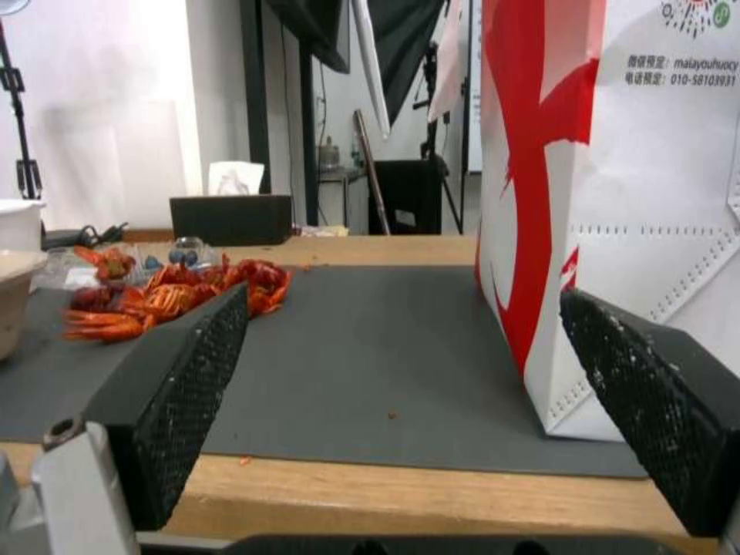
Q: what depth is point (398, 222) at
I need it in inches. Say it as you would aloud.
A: one hundred nine inches
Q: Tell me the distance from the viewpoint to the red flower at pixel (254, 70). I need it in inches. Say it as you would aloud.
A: not in this picture
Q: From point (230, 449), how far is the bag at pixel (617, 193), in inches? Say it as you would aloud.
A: ten inches
